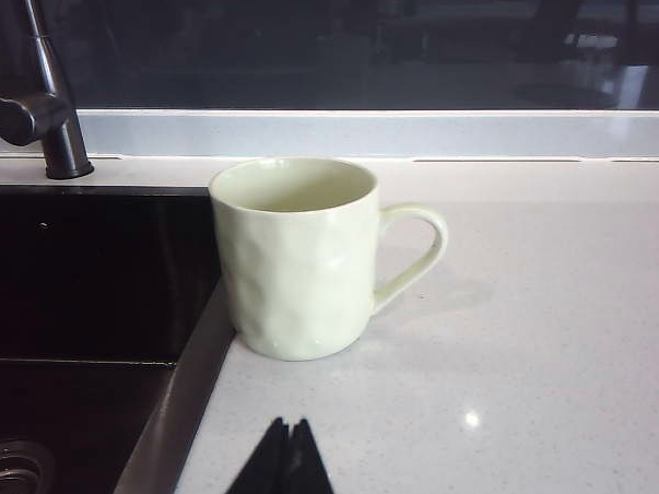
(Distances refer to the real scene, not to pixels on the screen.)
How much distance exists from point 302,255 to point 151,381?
0.350 feet

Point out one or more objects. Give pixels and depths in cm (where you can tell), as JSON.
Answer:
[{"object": "drain", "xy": [11, 467]}, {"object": "pale cream mug", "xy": [298, 258], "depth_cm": 24.5}]

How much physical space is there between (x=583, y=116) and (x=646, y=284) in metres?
0.28

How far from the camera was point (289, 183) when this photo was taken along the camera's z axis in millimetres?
323

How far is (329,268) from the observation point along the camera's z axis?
9.97 inches

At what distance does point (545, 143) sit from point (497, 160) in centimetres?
5.5

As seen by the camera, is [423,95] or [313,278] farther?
[423,95]

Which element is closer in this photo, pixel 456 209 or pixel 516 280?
pixel 516 280

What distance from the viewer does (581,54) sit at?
1.802ft

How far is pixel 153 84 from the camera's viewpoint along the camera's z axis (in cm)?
59.0

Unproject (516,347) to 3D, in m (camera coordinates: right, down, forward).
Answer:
(0.106, 0.057, 0.280)

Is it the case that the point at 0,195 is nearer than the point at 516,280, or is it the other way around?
the point at 516,280

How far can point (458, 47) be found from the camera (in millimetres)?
554

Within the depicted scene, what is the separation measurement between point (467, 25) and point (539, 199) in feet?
0.70

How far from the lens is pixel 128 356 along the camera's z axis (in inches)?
11.19

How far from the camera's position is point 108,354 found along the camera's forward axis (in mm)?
286

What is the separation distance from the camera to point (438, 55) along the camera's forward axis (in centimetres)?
55.8

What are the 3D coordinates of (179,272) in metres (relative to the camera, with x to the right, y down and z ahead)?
(-0.106, 0.018, 0.356)
